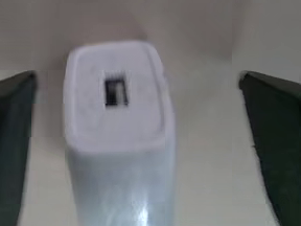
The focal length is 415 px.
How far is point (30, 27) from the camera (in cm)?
10.5
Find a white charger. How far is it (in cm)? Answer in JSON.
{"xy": [115, 117], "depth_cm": 8.6}
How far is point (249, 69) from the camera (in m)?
0.113
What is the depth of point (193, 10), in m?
0.103
